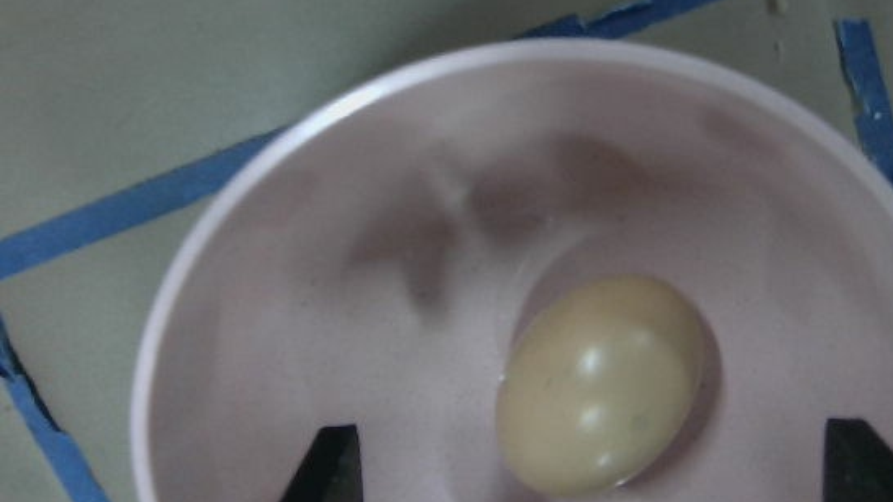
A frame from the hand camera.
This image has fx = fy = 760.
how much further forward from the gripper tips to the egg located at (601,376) Looks like 0.013 meters.
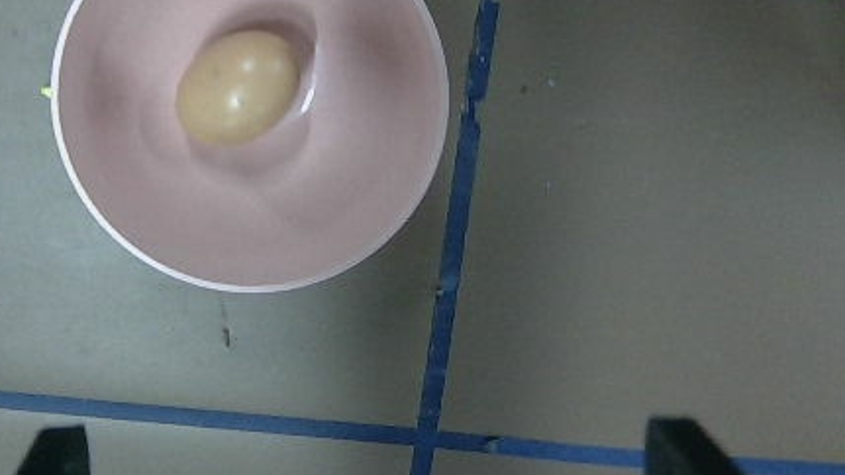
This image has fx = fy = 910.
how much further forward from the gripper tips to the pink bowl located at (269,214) Looks like 0.234 meters.
